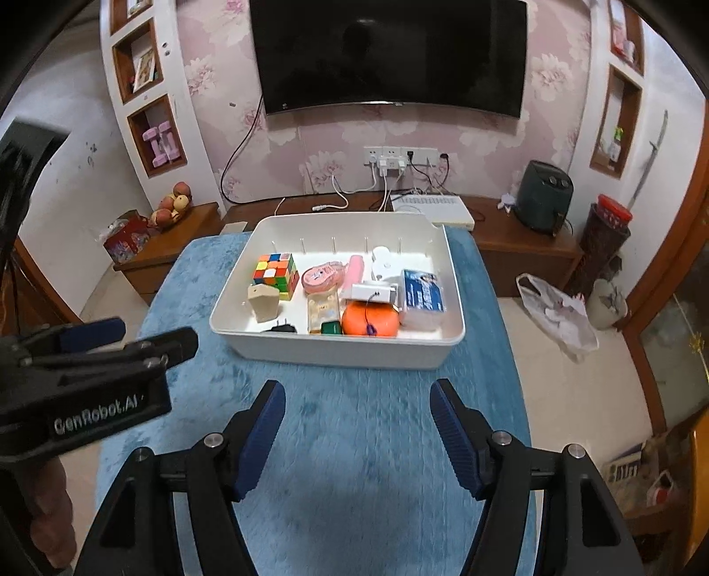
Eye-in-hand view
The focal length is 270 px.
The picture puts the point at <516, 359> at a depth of 1.058 m.
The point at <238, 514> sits 0.239 m from the camera.
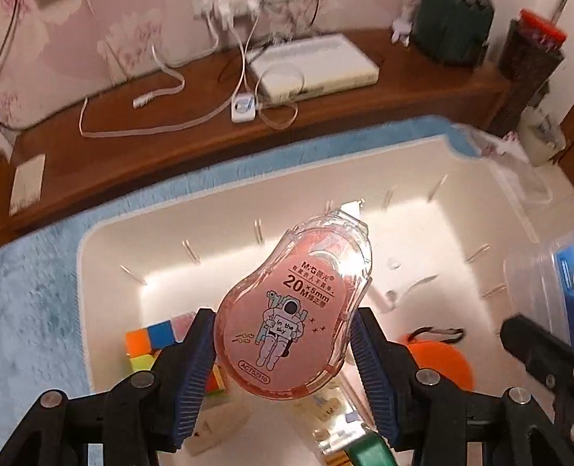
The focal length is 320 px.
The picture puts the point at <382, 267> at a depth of 0.251 m.
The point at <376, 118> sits 0.844 m from the camera.
